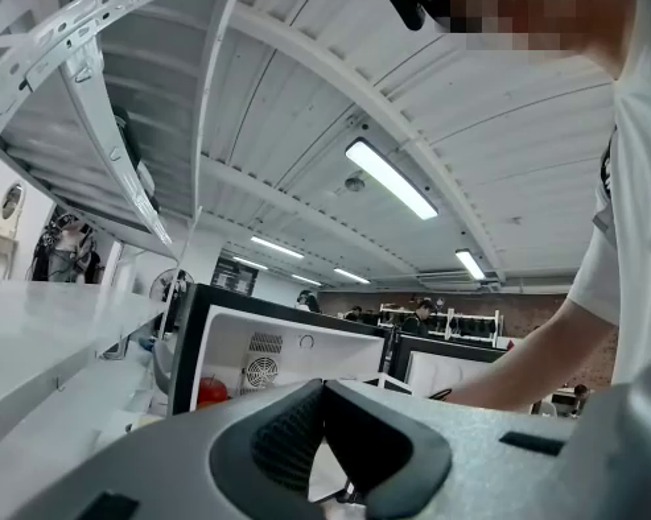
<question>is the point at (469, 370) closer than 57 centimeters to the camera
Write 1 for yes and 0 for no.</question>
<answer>1</answer>
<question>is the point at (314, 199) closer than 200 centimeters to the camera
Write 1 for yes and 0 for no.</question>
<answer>0</answer>
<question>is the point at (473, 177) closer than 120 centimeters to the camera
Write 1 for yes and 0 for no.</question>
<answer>0</answer>
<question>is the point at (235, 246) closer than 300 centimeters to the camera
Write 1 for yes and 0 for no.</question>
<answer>0</answer>
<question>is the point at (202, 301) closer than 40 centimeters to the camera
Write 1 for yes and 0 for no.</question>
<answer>1</answer>
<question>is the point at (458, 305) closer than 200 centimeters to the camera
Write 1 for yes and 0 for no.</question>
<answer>0</answer>
